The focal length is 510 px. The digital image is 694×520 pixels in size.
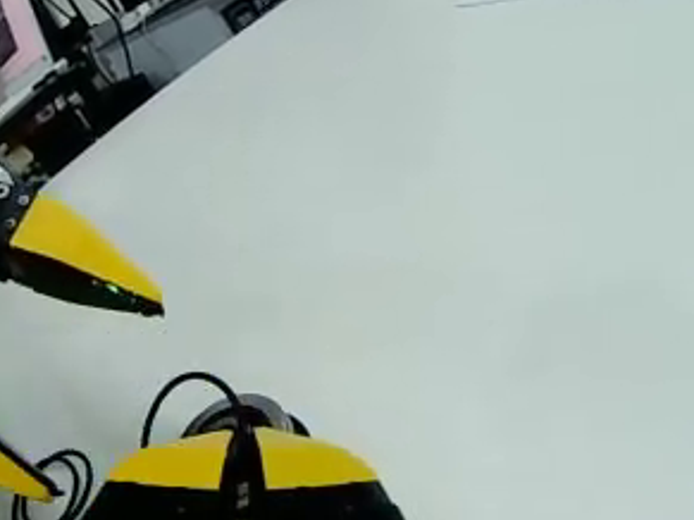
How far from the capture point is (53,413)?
21.5 cm

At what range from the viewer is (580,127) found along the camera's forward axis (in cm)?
22.2

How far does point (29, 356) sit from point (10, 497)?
0.111 metres

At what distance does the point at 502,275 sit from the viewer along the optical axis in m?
0.182

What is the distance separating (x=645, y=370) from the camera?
0.129m

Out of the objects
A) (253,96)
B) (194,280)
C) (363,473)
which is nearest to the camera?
(363,473)

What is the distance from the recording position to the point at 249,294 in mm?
233

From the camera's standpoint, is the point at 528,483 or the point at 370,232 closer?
the point at 528,483

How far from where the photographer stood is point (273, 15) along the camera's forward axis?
75.2cm

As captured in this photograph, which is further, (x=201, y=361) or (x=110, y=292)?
(x=201, y=361)

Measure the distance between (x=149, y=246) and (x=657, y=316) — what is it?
28.8 centimetres

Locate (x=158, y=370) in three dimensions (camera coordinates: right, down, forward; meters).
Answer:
(-0.083, 0.052, 0.215)

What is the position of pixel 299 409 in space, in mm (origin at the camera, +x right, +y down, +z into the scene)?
(-15, 52, 172)

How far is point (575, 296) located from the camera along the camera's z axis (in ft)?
0.525

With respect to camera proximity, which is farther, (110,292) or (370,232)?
(370,232)

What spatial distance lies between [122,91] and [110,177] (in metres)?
2.238

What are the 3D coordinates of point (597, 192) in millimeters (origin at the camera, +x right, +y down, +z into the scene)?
(104, -24, 189)

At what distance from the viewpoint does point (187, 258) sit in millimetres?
280

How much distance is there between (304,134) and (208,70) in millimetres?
375

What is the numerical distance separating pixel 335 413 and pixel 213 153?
283mm

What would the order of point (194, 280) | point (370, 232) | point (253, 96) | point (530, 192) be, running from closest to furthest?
point (530, 192) → point (370, 232) → point (194, 280) → point (253, 96)

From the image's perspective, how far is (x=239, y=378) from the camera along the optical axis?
0.637 ft

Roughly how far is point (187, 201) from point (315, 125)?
0.106m
